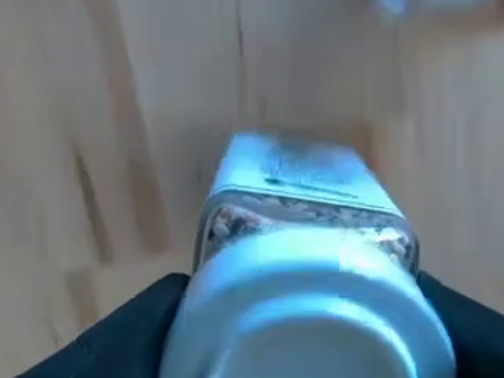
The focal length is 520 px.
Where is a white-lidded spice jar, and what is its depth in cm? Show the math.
Pixel: (304, 345)
Endpoints: (183, 302), (452, 344)
Size in the image = √((452 - 183)² + (344 - 302)²) = 272 px
True size ≈ 4.0 cm
Depth = focal length × true size / size in the image = 520 × 4.0 / 272 = 7.6 cm
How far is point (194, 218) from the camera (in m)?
0.179
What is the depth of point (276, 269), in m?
0.073
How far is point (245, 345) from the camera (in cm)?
7.3
